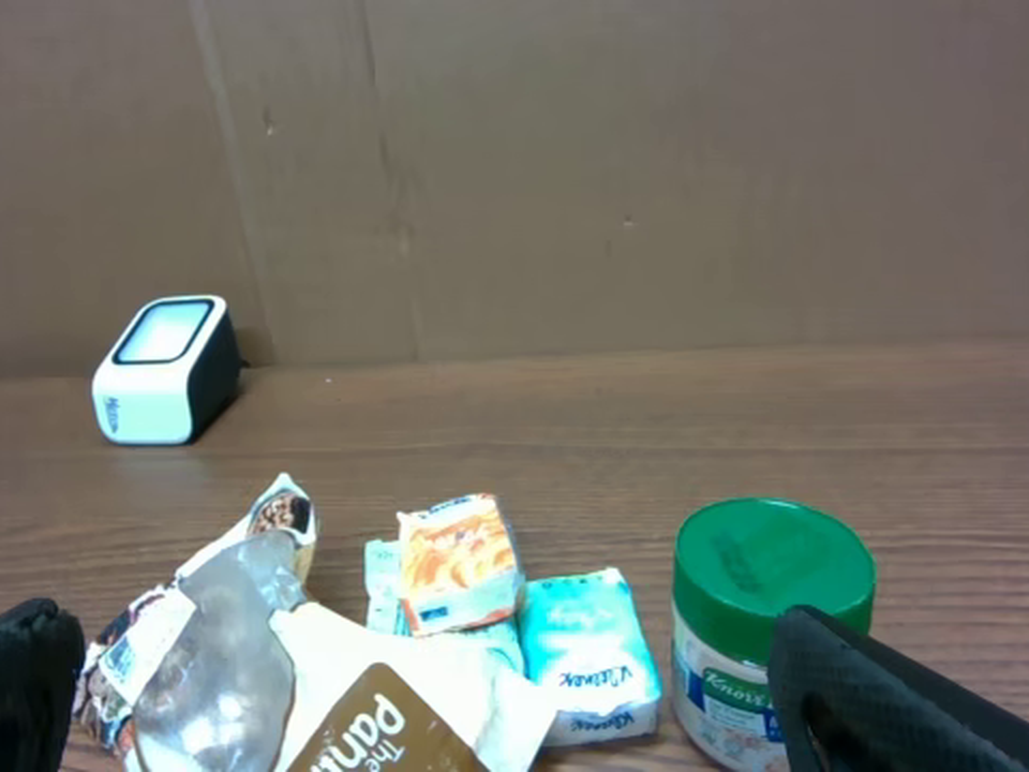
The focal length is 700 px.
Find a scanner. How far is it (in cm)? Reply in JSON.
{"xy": [166, 369], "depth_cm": 55.9}
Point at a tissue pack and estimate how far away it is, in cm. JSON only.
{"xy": [592, 657], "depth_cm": 28.1}
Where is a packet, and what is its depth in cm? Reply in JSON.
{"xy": [459, 562], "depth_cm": 30.6}
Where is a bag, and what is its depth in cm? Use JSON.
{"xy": [262, 676], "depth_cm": 26.5}
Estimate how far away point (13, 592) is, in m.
0.42
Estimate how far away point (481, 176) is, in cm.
57.5
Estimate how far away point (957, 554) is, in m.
0.34
